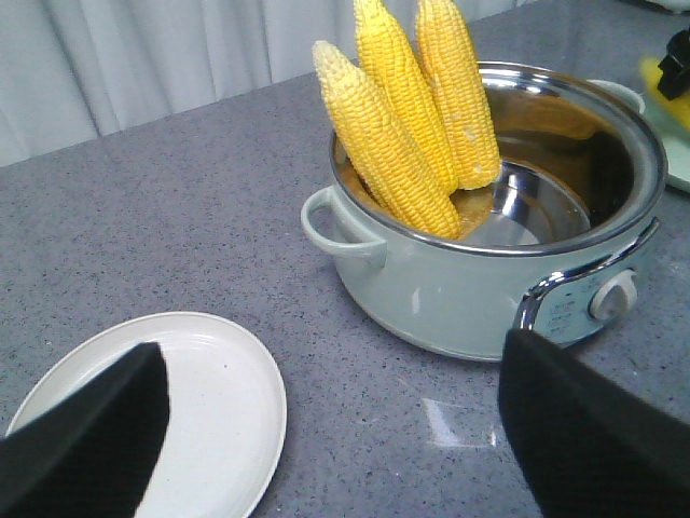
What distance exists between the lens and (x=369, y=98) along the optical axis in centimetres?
37.2

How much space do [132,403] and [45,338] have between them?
1.396 ft

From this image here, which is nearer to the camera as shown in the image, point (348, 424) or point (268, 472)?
point (268, 472)

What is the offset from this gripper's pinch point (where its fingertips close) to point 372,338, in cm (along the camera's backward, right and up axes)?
(-32.3, 3.0, -5.6)

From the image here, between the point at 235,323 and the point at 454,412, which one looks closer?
the point at 454,412

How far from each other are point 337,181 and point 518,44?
555mm

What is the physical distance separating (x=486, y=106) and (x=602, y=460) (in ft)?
1.330

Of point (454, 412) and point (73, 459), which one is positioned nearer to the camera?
point (73, 459)

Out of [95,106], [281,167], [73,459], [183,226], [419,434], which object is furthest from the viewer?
[95,106]

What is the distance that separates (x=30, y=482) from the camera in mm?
68

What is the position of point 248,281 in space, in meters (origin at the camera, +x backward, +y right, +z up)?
(-0.498, -0.082, -0.043)

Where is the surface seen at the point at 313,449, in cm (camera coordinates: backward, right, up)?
(-38.0, -1.6, -15.2)

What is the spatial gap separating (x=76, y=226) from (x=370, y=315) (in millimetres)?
347

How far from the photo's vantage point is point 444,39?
0.427m

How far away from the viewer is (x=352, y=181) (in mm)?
387

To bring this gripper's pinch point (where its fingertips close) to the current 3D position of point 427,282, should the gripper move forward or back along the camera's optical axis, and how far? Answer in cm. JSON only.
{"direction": "forward", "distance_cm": 23.2}

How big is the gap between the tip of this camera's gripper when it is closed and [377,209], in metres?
0.246

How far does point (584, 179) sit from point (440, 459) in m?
0.252

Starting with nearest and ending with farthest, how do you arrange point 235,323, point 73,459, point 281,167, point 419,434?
point 73,459, point 419,434, point 235,323, point 281,167

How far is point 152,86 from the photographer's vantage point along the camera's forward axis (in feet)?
2.263

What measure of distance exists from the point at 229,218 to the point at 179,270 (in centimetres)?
8.0

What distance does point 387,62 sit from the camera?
1.360ft

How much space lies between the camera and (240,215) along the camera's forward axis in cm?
56.6

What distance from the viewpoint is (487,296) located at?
0.343m

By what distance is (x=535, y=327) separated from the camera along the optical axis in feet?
1.149

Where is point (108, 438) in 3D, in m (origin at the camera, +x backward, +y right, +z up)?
(-0.091, -0.039, -0.035)

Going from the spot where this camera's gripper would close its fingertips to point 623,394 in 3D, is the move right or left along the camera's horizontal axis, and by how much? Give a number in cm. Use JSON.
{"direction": "right", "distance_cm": 4.7}
